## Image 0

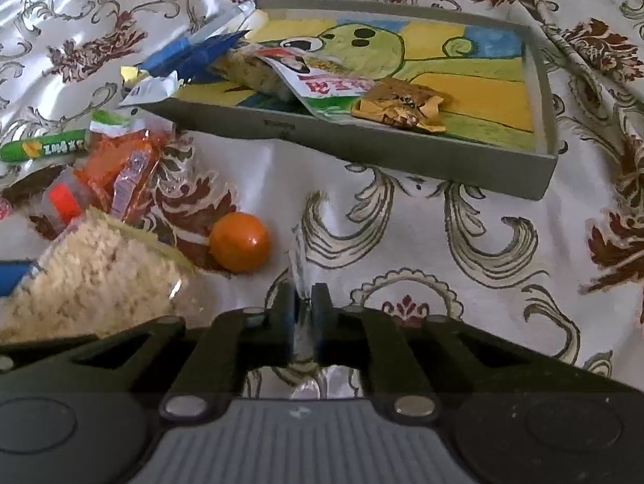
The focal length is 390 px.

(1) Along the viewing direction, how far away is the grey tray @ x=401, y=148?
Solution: 0.230 m
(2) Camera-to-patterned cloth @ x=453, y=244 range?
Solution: 0.206 m
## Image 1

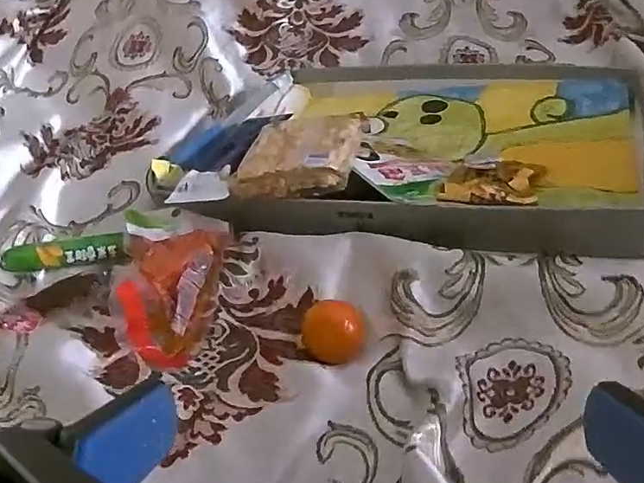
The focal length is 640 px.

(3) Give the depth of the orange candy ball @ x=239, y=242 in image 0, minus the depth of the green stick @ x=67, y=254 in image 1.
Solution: -0.190 m
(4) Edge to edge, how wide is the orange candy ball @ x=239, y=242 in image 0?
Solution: 0.037 m
